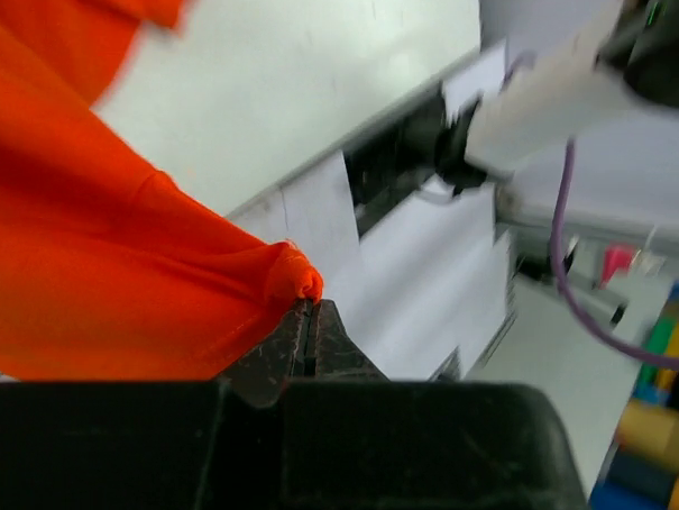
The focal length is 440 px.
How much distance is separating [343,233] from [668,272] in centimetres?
57.1

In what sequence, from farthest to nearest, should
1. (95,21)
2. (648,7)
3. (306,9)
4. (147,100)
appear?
(306,9)
(147,100)
(95,21)
(648,7)

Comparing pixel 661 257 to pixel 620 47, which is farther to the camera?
pixel 661 257

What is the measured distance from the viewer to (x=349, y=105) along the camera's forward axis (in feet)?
1.565

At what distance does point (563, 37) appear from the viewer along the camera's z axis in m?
0.628

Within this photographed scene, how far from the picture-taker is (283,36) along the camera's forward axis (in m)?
0.390

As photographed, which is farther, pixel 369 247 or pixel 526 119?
pixel 369 247

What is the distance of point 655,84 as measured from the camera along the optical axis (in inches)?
8.77

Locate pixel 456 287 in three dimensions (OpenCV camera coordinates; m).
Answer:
(0.213, 0.058, 0.808)

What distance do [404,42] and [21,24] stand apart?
0.399 meters

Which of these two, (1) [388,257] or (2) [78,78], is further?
(1) [388,257]

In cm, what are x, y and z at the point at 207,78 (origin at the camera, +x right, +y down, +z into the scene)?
(-10.4, -13.9, 34.4)

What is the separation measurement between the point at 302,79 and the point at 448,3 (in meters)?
0.287

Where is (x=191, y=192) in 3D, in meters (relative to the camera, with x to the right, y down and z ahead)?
(-0.120, -0.051, 0.356)

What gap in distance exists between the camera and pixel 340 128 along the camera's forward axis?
0.475 metres

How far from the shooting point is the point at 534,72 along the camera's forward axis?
32.5 centimetres

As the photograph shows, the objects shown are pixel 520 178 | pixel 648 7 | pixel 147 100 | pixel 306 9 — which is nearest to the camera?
pixel 648 7

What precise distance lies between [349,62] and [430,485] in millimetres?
483

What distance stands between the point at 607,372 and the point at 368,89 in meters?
1.233

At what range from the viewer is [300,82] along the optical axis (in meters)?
0.418

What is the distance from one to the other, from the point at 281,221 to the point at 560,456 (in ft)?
1.358

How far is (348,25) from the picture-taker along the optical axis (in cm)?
44.8

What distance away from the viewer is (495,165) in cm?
42.7
